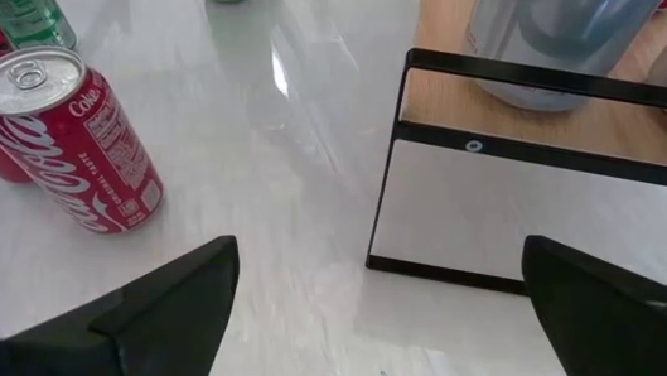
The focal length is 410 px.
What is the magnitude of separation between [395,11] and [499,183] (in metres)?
0.35

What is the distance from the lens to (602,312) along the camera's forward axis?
0.08 metres

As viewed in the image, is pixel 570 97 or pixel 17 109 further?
pixel 17 109

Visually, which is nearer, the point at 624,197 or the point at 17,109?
the point at 624,197

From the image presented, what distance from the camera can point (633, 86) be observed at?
0.14m

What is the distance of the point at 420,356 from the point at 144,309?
229 millimetres

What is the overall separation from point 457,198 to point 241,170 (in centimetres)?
19.3

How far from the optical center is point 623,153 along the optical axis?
170mm

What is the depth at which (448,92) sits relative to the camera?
0.19 m

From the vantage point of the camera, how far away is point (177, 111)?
14.98 inches

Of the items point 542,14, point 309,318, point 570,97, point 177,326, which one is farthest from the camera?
point 309,318

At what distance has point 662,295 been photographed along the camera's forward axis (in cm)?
6.7

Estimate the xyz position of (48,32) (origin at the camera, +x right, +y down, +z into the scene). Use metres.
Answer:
(-0.265, -0.145, 0.387)

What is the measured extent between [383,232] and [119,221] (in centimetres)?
18.3

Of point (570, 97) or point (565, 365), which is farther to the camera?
point (570, 97)

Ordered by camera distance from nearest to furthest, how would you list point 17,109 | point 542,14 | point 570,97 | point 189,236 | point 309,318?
point 542,14
point 570,97
point 17,109
point 309,318
point 189,236

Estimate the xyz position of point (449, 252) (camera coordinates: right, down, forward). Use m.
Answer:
(0.075, 0.042, 0.261)

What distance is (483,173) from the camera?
0.632 feet

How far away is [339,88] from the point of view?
0.40m

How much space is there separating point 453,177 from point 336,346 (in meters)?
0.14

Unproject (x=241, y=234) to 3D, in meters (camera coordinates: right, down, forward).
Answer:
(-0.069, 0.035, 0.310)

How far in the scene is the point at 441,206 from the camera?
221 mm

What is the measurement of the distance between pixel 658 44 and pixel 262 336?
283mm
